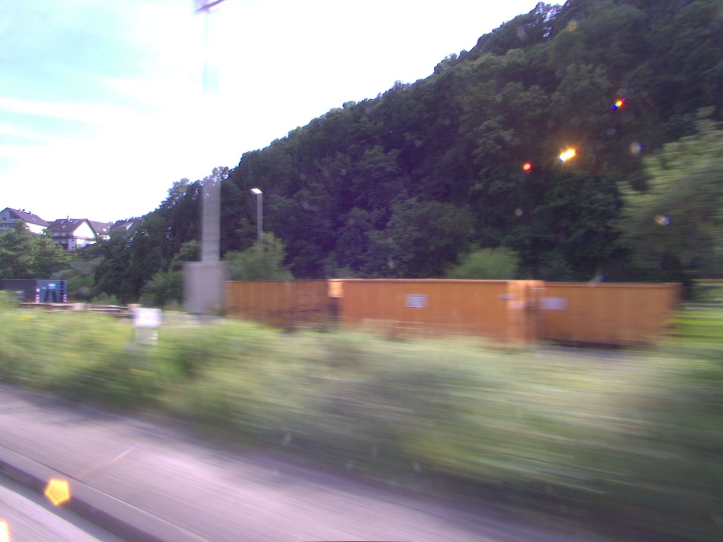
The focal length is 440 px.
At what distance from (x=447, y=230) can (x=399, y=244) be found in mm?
10087

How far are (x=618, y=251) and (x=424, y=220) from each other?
3103 cm

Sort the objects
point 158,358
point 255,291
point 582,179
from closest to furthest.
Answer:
1. point 158,358
2. point 255,291
3. point 582,179

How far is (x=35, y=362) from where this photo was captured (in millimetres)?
6334

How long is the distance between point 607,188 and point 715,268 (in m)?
62.5

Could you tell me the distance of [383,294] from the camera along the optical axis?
16203 millimetres

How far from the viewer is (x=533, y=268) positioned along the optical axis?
249 ft

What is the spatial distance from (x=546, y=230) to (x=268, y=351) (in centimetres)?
7741

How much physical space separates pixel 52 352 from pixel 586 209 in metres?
78.2

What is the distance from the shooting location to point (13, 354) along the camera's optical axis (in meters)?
6.79

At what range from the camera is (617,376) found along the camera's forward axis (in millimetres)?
11000

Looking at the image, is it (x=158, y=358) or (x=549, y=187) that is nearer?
(x=158, y=358)

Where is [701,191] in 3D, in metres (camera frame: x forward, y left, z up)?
(16.21, -12.20, 2.74)

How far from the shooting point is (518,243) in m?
75.5

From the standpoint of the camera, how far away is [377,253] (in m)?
74.7

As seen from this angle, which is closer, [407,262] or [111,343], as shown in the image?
[111,343]

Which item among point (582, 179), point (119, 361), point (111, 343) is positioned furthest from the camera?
point (582, 179)

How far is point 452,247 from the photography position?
71.6m

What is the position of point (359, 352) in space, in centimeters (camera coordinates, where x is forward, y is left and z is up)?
(492, 2, -88)

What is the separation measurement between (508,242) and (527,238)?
454 centimetres

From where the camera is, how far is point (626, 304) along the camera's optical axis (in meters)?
14.3

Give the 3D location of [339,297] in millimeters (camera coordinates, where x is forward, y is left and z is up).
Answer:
(17690, 883, -1016)
